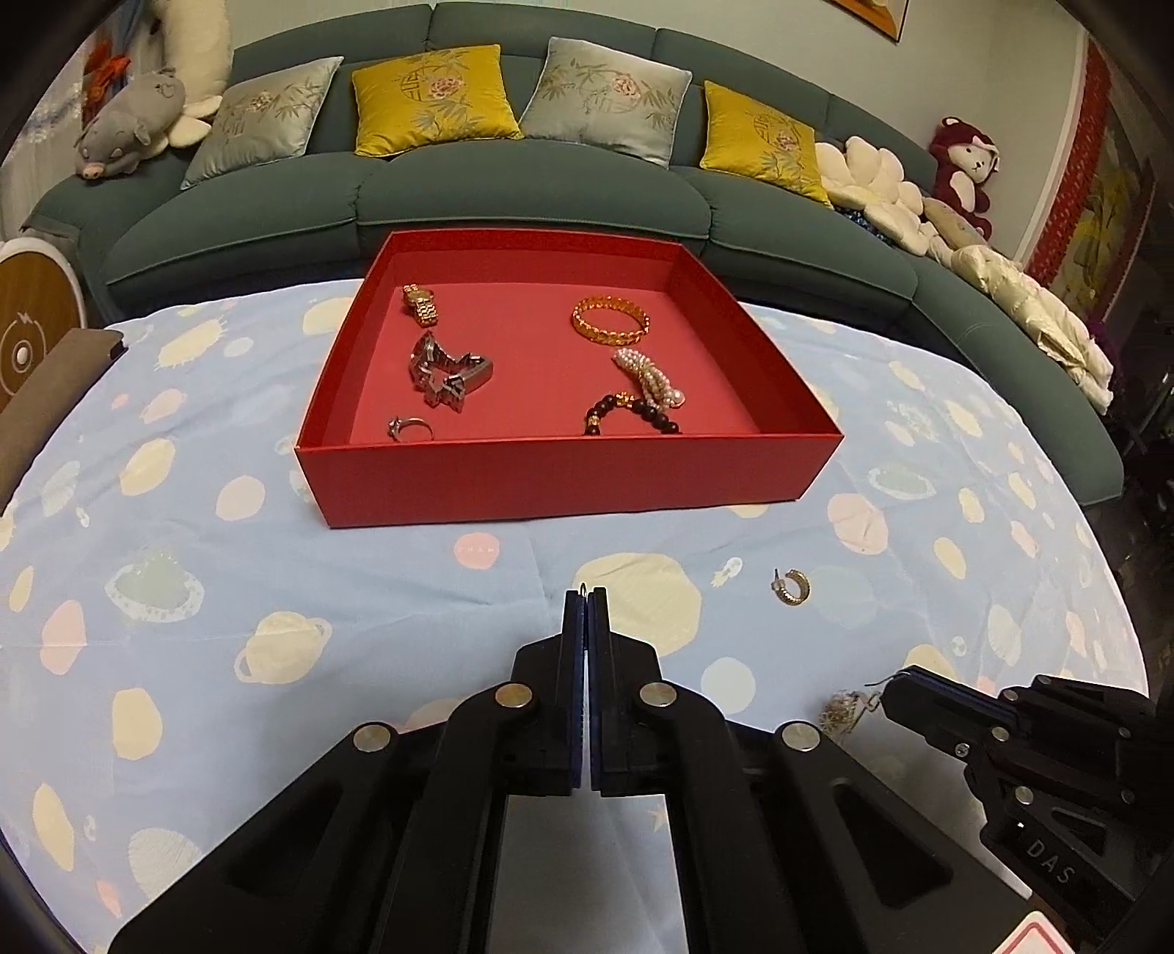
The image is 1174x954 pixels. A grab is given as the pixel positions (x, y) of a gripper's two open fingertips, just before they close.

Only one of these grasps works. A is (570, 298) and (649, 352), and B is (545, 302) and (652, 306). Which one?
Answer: A

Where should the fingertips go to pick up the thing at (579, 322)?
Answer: [[559, 311], [661, 333]]

